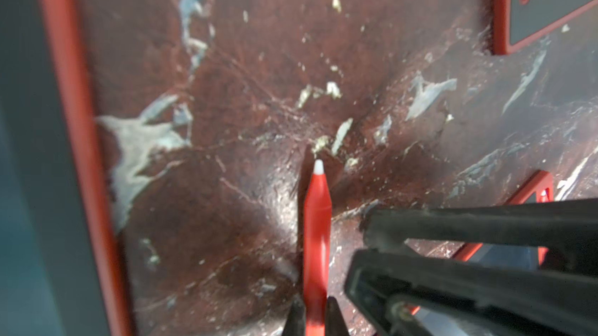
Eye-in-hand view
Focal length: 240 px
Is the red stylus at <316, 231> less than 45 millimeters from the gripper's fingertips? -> Yes.
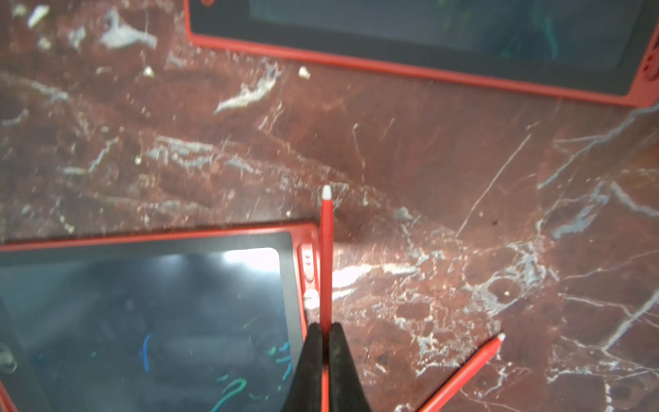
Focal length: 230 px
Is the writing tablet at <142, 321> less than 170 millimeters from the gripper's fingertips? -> Yes.
